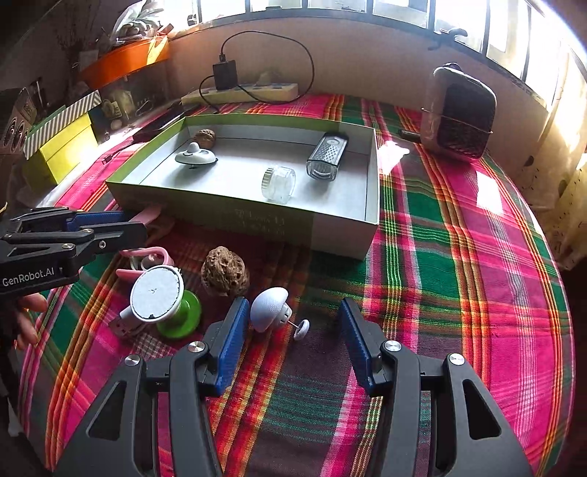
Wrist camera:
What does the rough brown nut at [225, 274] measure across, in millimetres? Approximately 27 millimetres.
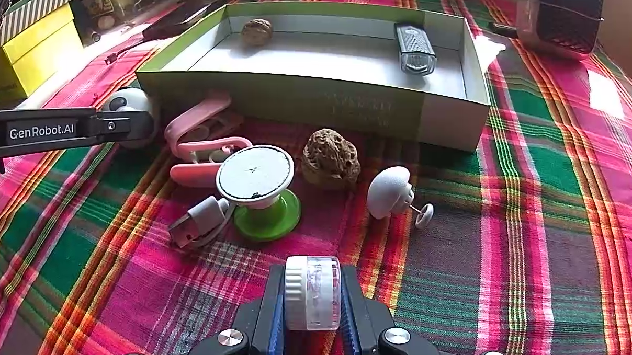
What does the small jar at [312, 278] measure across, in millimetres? Approximately 19 millimetres.
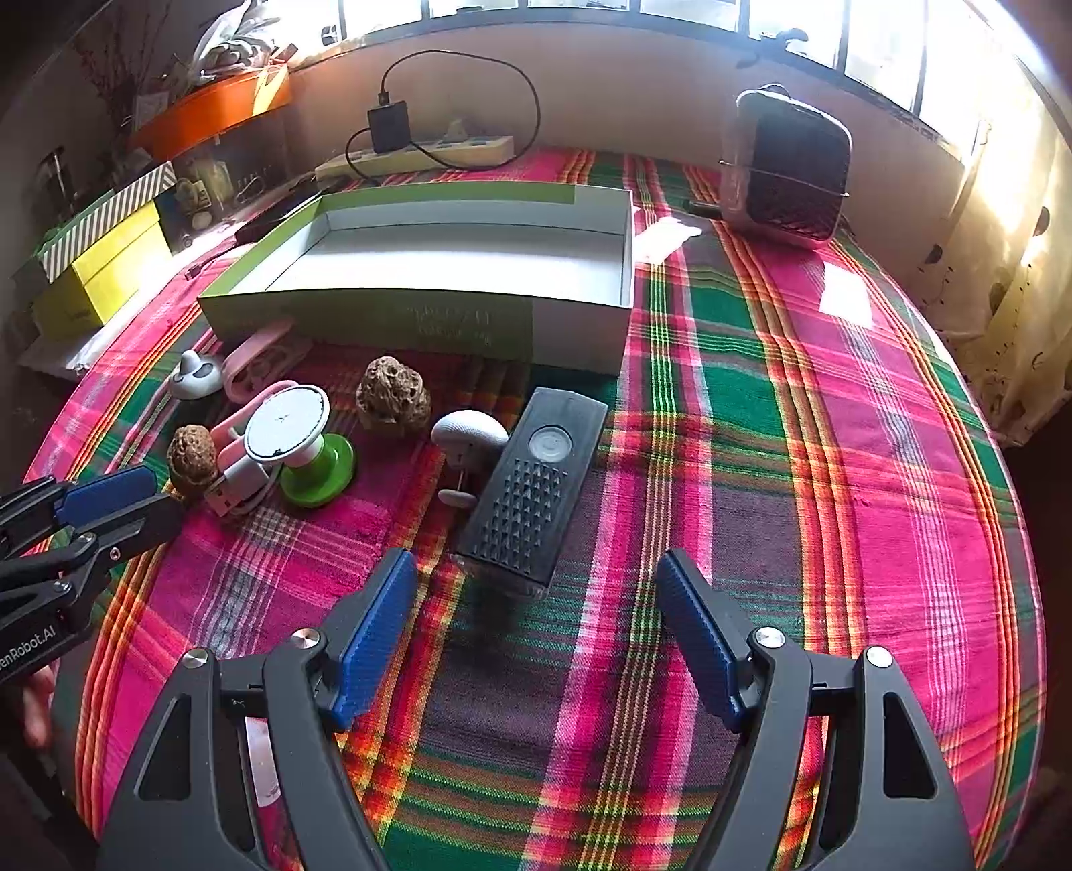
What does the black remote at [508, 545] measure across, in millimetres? Approximately 25 millimetres.
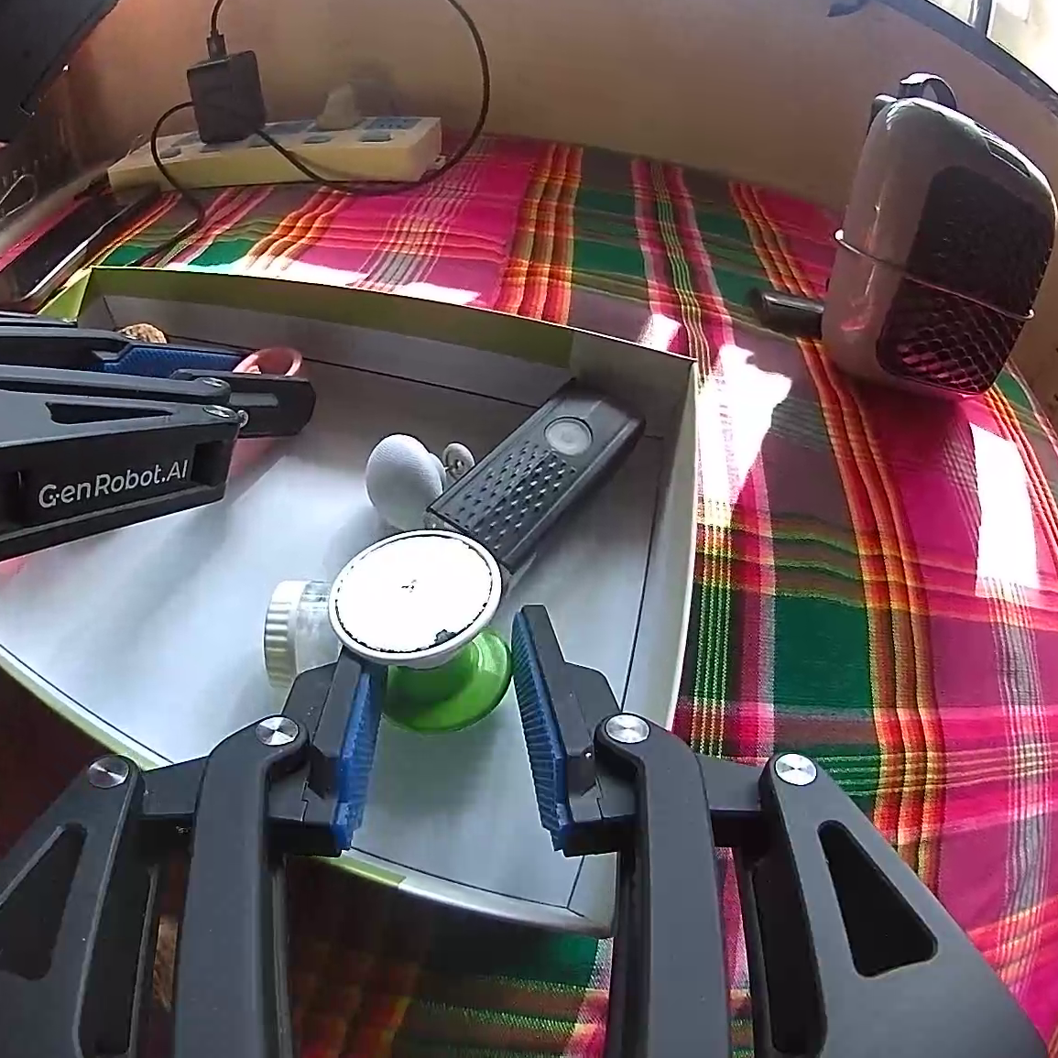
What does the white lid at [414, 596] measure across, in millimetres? Approximately 33 millimetres.
